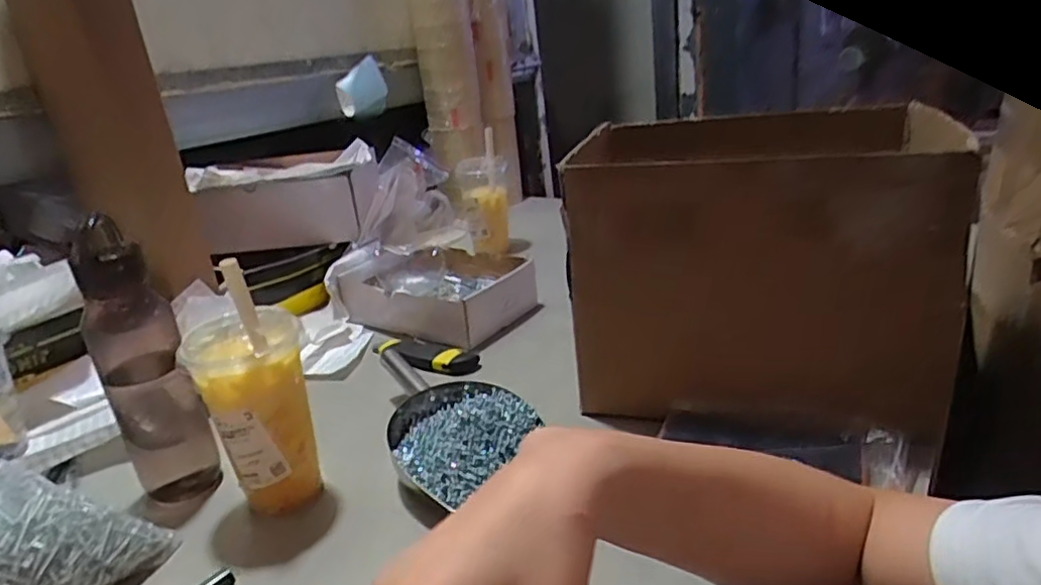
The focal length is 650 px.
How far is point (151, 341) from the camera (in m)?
0.519
